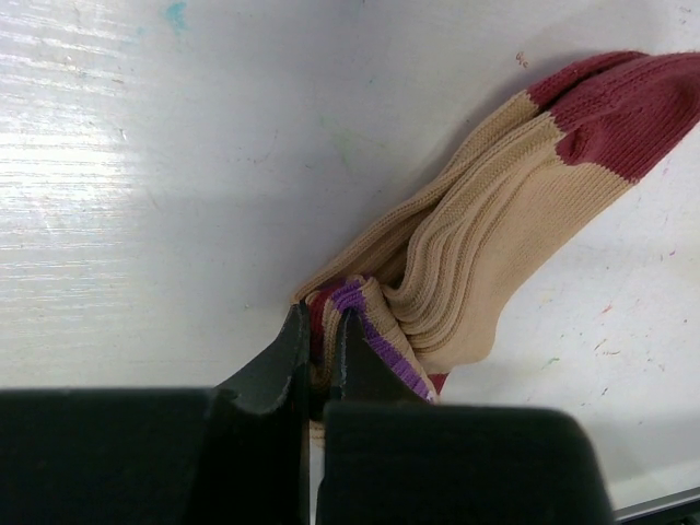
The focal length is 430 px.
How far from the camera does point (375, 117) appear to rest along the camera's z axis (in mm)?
133

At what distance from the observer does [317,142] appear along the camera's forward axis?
0.132m

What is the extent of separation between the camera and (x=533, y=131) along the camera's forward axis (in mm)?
134

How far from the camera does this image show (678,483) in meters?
0.412

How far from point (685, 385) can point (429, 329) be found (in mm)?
256

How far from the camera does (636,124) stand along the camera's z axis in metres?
0.139

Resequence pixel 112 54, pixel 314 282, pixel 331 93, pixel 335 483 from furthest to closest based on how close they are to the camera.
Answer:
pixel 314 282 → pixel 331 93 → pixel 112 54 → pixel 335 483

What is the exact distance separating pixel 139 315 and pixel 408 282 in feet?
0.310

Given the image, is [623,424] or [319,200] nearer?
[319,200]

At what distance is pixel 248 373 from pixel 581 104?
0.404 ft

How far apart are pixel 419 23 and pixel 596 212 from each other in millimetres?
93

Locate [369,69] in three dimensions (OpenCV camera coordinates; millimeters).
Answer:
(6, -57, 125)

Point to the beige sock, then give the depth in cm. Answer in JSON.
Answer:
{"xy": [492, 209], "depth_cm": 14.8}

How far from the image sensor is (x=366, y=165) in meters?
0.141

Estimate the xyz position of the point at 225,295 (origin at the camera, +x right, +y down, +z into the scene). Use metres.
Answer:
(-0.044, 0.011, 0.152)

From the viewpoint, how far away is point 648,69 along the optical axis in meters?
0.126

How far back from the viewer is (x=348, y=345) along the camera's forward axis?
10.5 centimetres

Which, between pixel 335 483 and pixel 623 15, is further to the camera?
pixel 623 15
